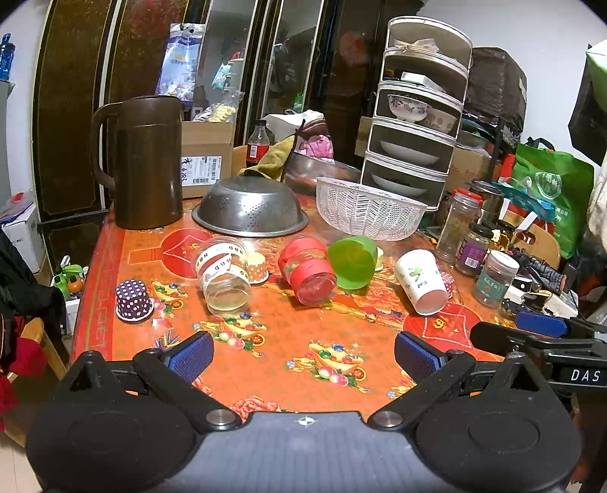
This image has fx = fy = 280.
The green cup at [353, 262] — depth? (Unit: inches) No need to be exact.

15 in

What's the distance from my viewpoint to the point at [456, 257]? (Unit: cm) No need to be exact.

53 cm

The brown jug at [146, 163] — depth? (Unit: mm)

429 mm

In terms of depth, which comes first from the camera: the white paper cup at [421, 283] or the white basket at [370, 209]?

the white paper cup

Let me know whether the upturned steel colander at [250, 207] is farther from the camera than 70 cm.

no

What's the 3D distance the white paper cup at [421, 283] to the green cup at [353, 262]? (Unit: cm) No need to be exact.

10 cm

